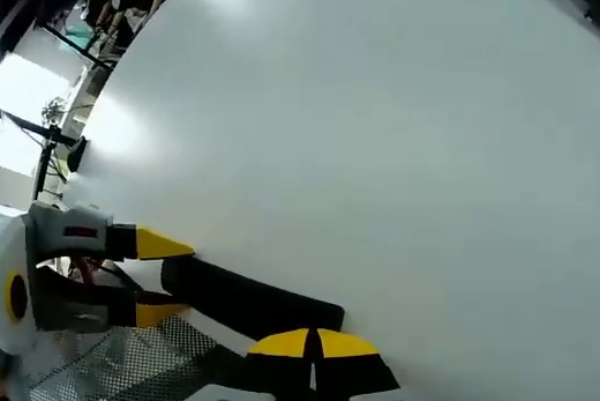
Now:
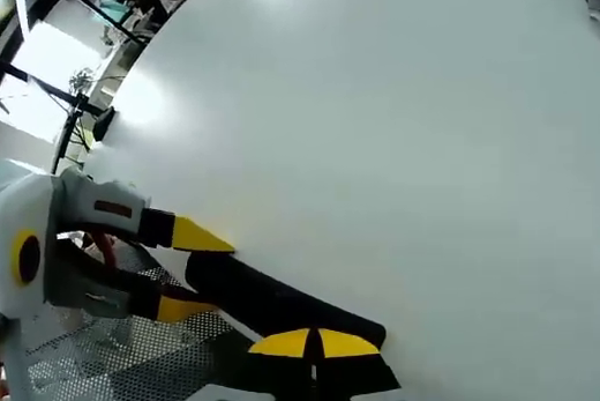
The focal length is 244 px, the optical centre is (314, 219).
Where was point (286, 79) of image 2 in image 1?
[243, 88]
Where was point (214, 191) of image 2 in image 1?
[185, 204]
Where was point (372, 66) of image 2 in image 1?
[322, 65]
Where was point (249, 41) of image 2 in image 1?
[208, 55]
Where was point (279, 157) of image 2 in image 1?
[241, 164]
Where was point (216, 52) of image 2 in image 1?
[178, 70]
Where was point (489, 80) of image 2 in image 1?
[439, 62]
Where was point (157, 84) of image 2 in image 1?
[126, 107]
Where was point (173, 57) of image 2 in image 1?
[139, 78]
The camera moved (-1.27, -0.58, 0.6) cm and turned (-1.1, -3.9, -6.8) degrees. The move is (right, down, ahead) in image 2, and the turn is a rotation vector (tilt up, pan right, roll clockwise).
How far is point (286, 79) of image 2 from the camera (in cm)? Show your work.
In image 1: (243, 88)
Lens distortion: too large to triangulate
Depth ≈ 19.7 cm
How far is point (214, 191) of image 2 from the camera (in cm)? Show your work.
In image 1: (185, 204)
Lens distortion: too large to triangulate
Depth ≈ 20.0 cm
